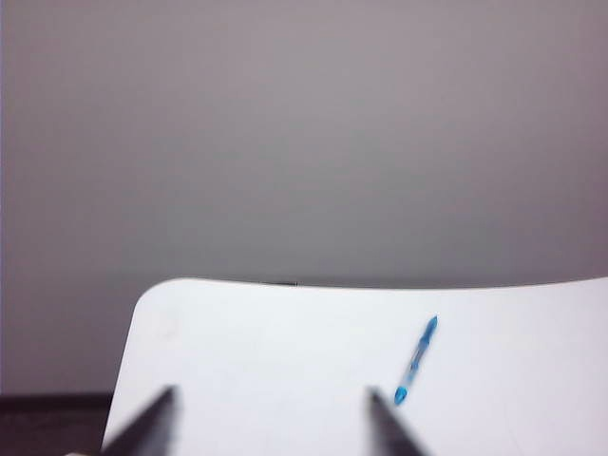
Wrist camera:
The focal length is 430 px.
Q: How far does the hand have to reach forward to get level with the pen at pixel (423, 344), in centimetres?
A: Roughly 27.9 centimetres.
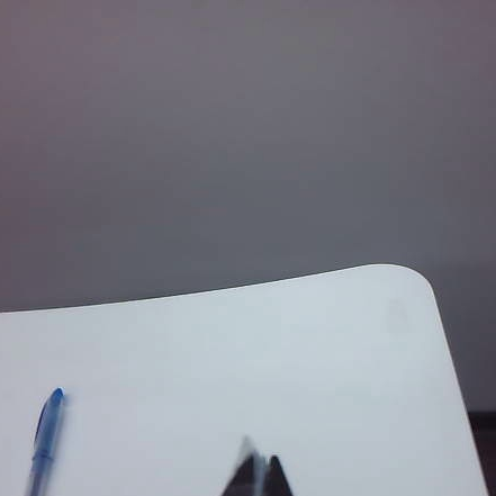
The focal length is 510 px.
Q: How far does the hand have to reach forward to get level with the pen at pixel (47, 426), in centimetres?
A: Roughly 19.7 centimetres.
